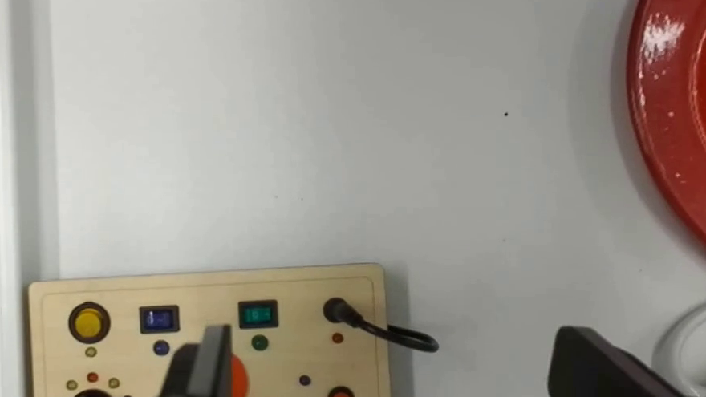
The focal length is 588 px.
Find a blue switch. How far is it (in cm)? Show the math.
Pixel: (158, 318)
Edges: (140, 321), (178, 318)
Size in pixels = √((178 - 140)² + (321 - 318)²) = 38 px
Actual size ≈ 2.2 cm
Depth = focal length · actual size / size in pixels = 588 · 2.2 / 38 = 34.0 cm
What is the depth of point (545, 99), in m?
0.34
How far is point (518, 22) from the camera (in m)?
0.34
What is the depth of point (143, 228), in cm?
35.7
